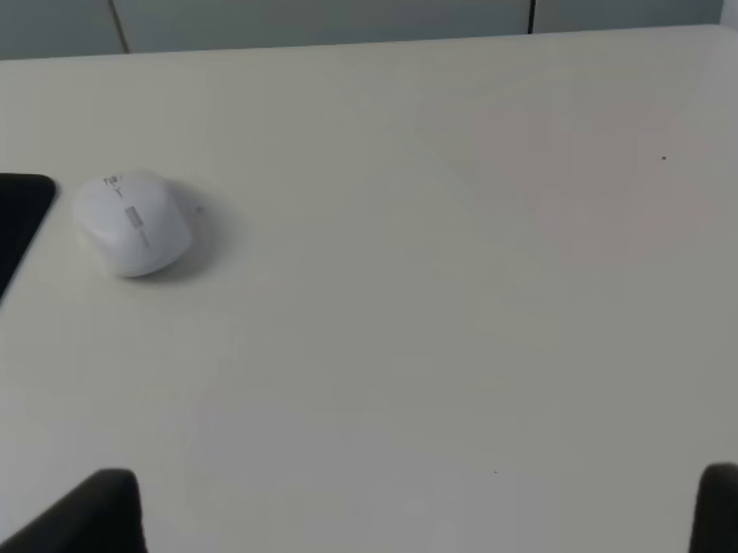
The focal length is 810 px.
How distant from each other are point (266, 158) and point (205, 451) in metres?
0.239

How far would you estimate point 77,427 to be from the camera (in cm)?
43.1

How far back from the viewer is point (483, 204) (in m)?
0.536

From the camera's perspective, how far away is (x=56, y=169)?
582 millimetres

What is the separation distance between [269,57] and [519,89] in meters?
0.209

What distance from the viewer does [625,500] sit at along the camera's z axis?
1.264 ft

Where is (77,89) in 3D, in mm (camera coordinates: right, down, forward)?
(-230, -148, 655)

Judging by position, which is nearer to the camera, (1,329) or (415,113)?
(1,329)

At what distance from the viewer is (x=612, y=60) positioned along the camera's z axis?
65.8cm

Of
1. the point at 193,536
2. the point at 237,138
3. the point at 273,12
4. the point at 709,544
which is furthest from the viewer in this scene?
the point at 273,12

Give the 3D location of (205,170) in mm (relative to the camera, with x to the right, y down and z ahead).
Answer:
(-115, -74, 574)

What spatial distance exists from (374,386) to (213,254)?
145 millimetres

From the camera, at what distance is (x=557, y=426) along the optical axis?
1.362 ft

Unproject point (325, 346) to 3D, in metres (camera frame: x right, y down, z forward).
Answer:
(-0.025, 0.040, 0.458)

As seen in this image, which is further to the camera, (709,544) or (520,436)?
(520,436)

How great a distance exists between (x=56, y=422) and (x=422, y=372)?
19.5 cm

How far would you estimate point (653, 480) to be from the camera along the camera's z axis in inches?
15.41

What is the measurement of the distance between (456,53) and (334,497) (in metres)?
0.415

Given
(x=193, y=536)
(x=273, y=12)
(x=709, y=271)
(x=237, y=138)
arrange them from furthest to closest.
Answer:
(x=273, y=12) > (x=237, y=138) > (x=709, y=271) > (x=193, y=536)

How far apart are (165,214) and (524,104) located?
286 millimetres

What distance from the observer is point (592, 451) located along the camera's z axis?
40.4cm

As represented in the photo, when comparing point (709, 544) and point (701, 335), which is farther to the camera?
point (701, 335)

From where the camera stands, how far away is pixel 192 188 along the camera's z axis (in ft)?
1.836
